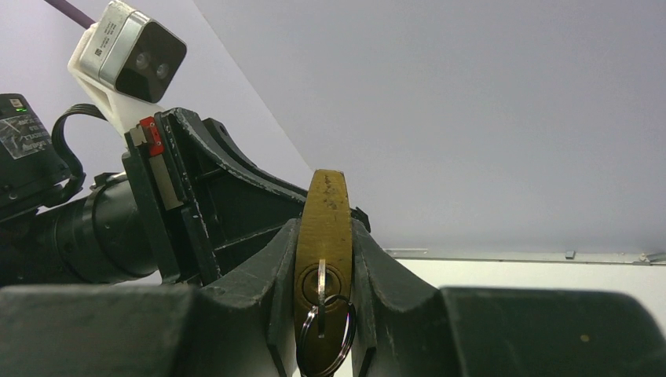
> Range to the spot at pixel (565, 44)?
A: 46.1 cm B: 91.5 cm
A
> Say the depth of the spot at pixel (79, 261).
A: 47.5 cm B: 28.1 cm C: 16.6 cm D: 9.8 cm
C
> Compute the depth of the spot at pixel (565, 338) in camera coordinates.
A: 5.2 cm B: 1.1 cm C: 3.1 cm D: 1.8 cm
C
